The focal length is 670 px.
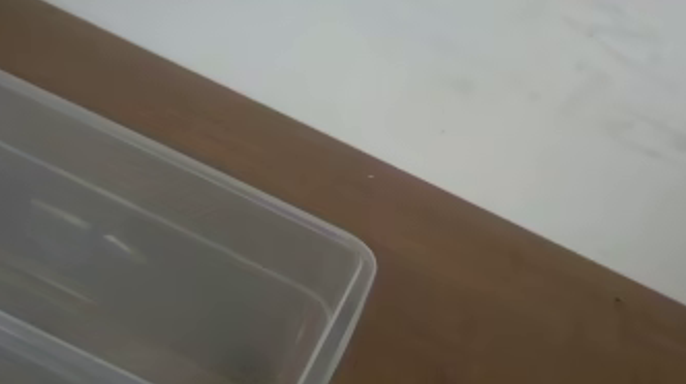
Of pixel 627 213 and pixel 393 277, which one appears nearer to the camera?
pixel 393 277

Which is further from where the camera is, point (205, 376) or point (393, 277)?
point (393, 277)

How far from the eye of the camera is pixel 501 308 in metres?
0.49

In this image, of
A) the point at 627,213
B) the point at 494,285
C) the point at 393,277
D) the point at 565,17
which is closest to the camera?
the point at 393,277

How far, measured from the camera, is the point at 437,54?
599 mm

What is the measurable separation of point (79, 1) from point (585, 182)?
1.719 feet

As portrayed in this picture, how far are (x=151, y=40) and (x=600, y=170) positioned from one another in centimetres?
44.7

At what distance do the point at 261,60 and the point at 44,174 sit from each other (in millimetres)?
352

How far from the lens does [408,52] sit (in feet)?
1.99

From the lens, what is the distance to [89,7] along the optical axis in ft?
2.23

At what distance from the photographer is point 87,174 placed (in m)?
0.32

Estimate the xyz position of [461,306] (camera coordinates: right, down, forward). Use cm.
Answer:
(8.5, 8.2, 47.4)

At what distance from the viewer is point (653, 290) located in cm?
62.2

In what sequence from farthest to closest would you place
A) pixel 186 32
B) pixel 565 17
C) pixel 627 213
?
1. pixel 186 32
2. pixel 627 213
3. pixel 565 17

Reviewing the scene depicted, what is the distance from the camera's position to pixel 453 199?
24.76 inches

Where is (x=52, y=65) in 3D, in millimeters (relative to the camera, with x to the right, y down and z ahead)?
(-245, -107, 571)

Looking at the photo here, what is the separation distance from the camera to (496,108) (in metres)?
0.60

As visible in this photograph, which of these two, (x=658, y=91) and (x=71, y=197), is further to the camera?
(x=658, y=91)

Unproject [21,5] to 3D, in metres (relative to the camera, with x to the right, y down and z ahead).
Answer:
(-0.313, -0.183, 0.662)

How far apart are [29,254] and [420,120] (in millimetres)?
377

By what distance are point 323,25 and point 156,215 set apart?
1.161 ft

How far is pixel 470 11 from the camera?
578mm

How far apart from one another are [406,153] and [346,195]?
10.6 centimetres
